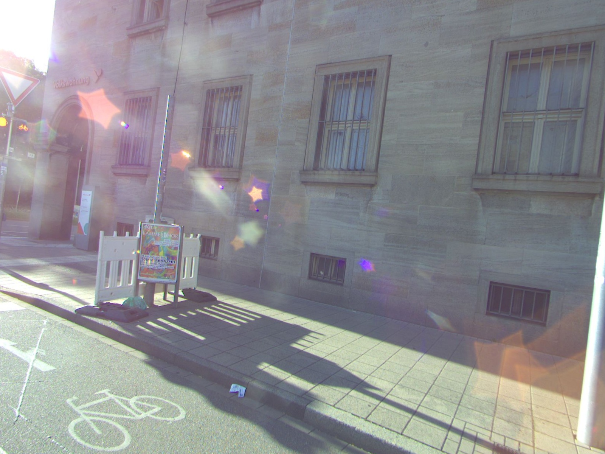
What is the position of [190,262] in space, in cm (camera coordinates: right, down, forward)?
(-207, 63, 685)

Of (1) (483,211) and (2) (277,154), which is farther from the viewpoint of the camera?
(2) (277,154)

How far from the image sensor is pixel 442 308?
6.41 metres

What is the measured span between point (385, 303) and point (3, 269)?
26.6ft

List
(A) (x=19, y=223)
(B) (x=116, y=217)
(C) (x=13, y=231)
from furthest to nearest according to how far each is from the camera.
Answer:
(A) (x=19, y=223) > (C) (x=13, y=231) > (B) (x=116, y=217)

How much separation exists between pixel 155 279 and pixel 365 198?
4034 mm

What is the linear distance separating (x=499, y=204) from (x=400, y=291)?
2.14 m

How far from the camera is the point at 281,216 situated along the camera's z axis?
8.21m

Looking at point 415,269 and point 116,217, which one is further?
point 116,217

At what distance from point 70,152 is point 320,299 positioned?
39.1 feet

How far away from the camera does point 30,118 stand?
3788cm

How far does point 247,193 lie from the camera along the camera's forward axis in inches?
344

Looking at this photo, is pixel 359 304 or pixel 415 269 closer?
pixel 415 269

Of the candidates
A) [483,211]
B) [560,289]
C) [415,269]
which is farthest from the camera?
[415,269]

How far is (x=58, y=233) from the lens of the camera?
45.5 feet

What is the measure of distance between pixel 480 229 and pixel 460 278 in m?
0.86

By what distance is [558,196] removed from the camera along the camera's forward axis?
568 cm

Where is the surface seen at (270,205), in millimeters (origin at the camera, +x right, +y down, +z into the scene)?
(-709, -464, 8375)

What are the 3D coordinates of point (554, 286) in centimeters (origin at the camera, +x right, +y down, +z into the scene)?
(378, 87, 569)

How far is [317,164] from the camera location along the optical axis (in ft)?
26.3

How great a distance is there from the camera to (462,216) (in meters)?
6.38

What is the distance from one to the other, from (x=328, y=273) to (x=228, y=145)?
391 centimetres

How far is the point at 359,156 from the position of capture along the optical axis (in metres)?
7.74
